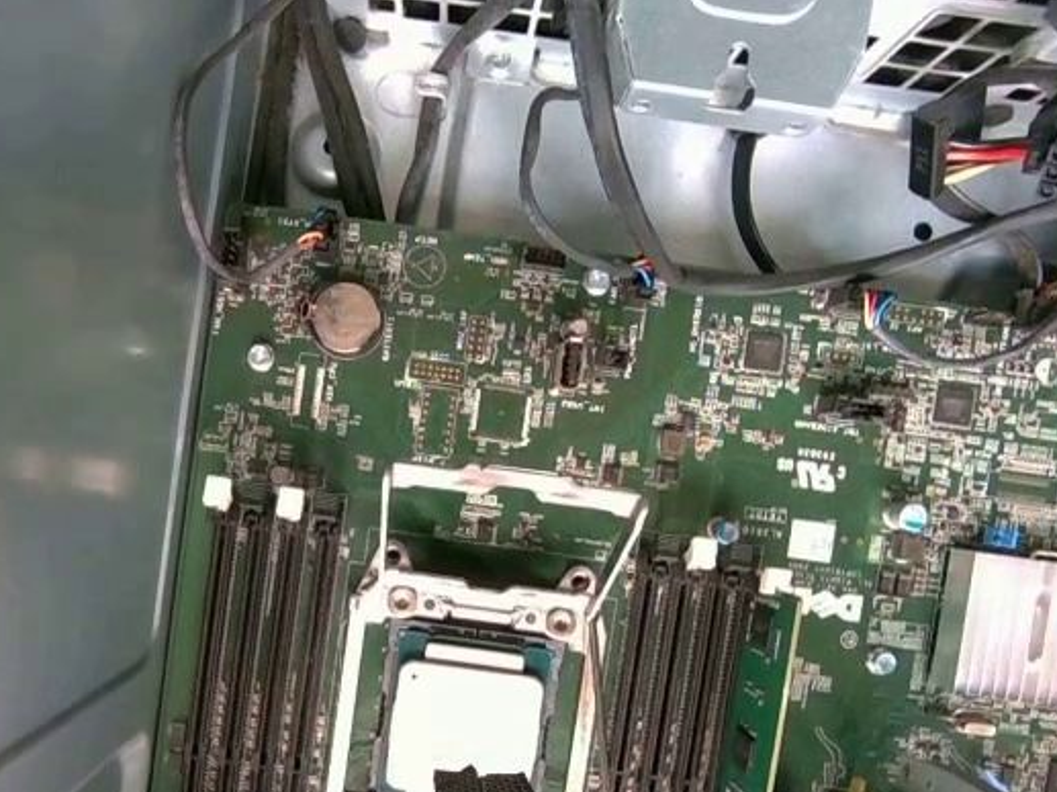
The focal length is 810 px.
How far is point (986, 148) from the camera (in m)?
0.193
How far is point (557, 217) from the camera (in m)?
0.251
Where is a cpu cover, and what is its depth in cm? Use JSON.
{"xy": [503, 481], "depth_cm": 23.9}
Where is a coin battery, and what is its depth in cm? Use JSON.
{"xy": [346, 314], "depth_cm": 23.2}
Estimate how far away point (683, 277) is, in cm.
22.2
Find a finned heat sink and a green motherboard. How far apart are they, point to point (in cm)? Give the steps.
Finned heat sink: pixel (1015, 625), depth ≈ 22.6 cm
Green motherboard: pixel (452, 398), depth ≈ 23.9 cm
Gap across the image ≈ 17.1 cm
Depth gap = 23.9 − 22.6 = 1.3 cm
Straight-line distance = √(gap across the image² + depth gap²) = √(17.1² + 1.3²) = 17.1 cm
